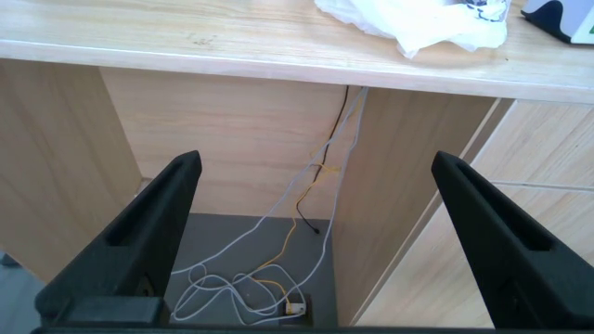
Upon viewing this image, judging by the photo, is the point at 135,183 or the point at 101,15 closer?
the point at 101,15

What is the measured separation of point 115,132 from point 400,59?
0.893m

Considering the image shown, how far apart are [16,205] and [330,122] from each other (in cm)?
75.9

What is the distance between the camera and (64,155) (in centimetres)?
72.5

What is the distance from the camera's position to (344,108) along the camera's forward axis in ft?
2.903

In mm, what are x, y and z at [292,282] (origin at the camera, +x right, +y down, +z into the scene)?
(-7, 392, 1121)

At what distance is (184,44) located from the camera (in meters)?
0.305

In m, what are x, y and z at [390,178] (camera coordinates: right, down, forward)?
(0.200, 0.009, 0.648)

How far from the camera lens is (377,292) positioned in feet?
2.284

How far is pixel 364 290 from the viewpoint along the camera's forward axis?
0.786 m

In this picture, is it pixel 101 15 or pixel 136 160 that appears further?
pixel 136 160

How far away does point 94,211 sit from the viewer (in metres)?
0.851

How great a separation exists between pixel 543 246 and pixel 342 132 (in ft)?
2.850

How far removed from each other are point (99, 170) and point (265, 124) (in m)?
0.485

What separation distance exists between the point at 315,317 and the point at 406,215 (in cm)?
65.4

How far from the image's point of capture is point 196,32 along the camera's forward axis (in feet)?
1.071

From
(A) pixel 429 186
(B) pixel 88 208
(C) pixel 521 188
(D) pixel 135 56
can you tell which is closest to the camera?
(D) pixel 135 56

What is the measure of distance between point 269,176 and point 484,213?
3.359 ft

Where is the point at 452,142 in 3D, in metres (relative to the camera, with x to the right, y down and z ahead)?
(0.217, -0.044, 0.423)

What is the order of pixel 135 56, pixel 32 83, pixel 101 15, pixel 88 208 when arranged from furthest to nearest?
pixel 88 208 > pixel 32 83 > pixel 101 15 > pixel 135 56

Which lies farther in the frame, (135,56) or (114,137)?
(114,137)

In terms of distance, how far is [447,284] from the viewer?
0.644 meters

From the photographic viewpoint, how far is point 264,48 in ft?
1.018
